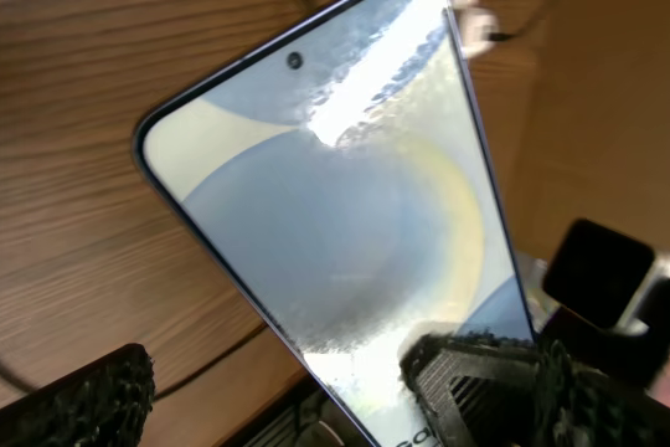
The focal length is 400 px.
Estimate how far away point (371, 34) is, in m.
0.089
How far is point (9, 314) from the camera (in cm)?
24.5
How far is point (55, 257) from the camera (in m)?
0.253
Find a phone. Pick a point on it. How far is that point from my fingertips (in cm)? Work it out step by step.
Where the fingertips would meet: pixel (345, 367), depth: about 9.5 cm
Phone: pixel (314, 159), depth: about 9.6 cm
Forward = object depth - fingertip depth = 9.6 - 9.5 = 0.1 cm
Right of the fingertips: about -0.7 cm
Down from the fingertips: about -4.9 cm
Distance = sqrt(forward^2 + right^2 + down^2) = sqrt(0.1^2 + (-0.7)^2 + (-4.9)^2) = 5.0 cm
